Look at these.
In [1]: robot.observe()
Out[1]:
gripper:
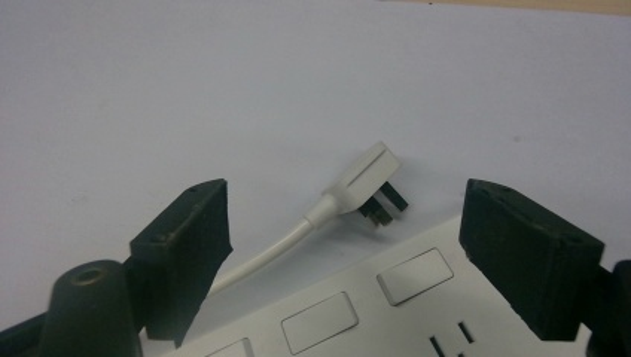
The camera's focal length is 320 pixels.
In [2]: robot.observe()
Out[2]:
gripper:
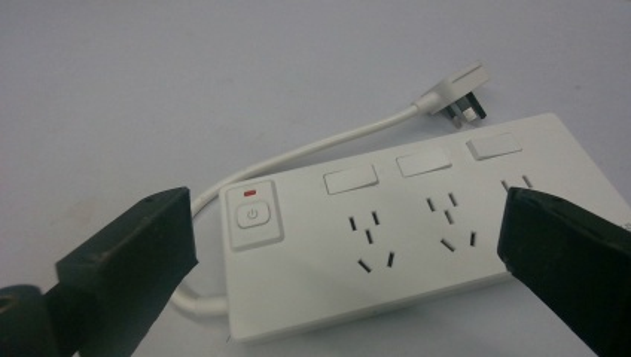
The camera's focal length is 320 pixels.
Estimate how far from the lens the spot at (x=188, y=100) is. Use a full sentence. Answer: The distance from the camera to the spot at (x=188, y=100) is 10.4 inches.
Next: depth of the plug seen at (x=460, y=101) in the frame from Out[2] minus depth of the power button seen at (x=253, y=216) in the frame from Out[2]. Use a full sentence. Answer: The depth offset of the plug seen at (x=460, y=101) in the frame from Out[2] relative to the power button seen at (x=253, y=216) in the frame from Out[2] is 1.6 inches.
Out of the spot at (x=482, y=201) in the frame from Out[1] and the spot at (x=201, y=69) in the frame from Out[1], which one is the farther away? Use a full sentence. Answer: As for the spot at (x=482, y=201) in the frame from Out[1] and the spot at (x=201, y=69) in the frame from Out[1], the farther away is the spot at (x=201, y=69) in the frame from Out[1].
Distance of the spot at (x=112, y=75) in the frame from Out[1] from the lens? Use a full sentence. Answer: Relative to the camera, the spot at (x=112, y=75) in the frame from Out[1] sits at a depth of 10.5 inches.
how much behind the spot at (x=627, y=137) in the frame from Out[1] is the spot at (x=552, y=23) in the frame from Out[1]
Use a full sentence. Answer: Compared with the spot at (x=627, y=137) in the frame from Out[1], the spot at (x=552, y=23) in the frame from Out[1] is farther from the lens by 2.0 inches.
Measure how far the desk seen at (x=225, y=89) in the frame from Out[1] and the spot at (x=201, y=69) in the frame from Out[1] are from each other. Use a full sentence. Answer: The desk seen at (x=225, y=89) in the frame from Out[1] and the spot at (x=201, y=69) in the frame from Out[1] sit about 1.4 inches from each other.
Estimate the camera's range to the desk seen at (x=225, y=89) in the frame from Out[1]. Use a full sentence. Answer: The distance from the camera to the desk seen at (x=225, y=89) in the frame from Out[1] is 9.5 inches.
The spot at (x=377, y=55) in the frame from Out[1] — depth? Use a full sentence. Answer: The estimated depth of the spot at (x=377, y=55) in the frame from Out[1] from the camera is 9.4 inches.
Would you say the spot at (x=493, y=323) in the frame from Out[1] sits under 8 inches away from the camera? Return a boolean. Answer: true
